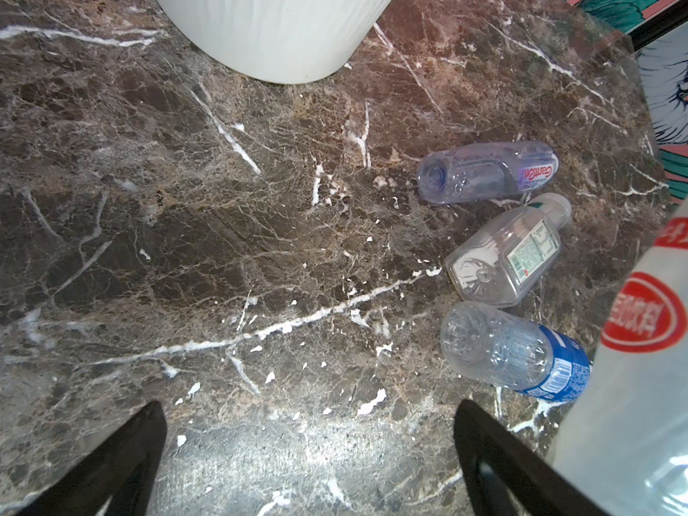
How far back from the lens is the spot at column 506, row 259? Approx. 27.7 cm
between the spot at column 454, row 140 and the spot at column 101, row 230 which is further from camera The spot at column 454, row 140
Okay, how far behind the spot at column 471, row 421 does the spot at column 535, row 431 sit? Approx. 25.3 cm
